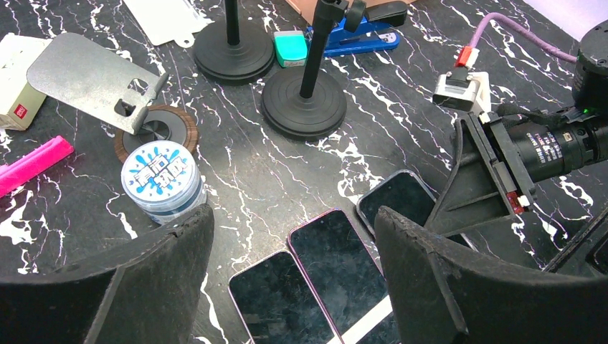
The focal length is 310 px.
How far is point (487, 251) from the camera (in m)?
0.353
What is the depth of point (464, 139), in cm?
28.9
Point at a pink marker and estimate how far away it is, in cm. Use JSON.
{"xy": [56, 150], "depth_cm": 32.8}
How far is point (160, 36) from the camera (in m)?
0.434
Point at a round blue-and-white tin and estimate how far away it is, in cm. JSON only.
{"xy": [161, 178], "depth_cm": 27.3}
